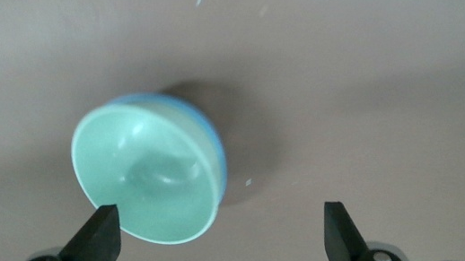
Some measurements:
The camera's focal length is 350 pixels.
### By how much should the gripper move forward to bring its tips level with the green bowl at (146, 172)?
The green bowl at (146, 172): 6.7 in.

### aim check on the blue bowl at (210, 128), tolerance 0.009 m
No.

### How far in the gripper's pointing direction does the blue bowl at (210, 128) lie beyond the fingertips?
About 5.8 in, forward only.

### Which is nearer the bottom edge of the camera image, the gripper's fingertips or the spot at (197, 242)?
The spot at (197, 242) is nearer the bottom of the camera image than the gripper's fingertips.

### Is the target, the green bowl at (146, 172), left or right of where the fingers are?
Left, judging by the image.

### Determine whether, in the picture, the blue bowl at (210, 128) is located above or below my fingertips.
In the picture, the blue bowl at (210, 128) is above the fingertips.

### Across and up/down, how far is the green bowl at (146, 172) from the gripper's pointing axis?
You'd move 3.3 in left and 1.9 in down.

